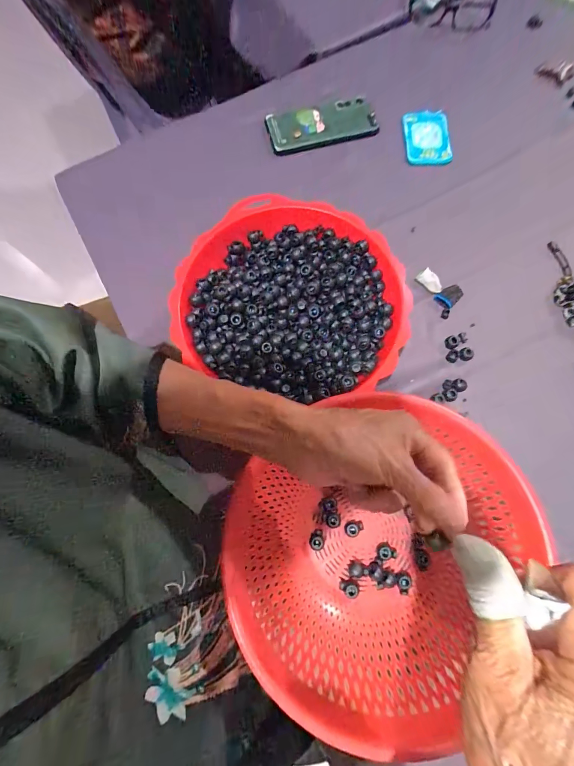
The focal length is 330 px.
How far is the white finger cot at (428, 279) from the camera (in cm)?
42.2
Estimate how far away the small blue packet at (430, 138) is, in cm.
49.0
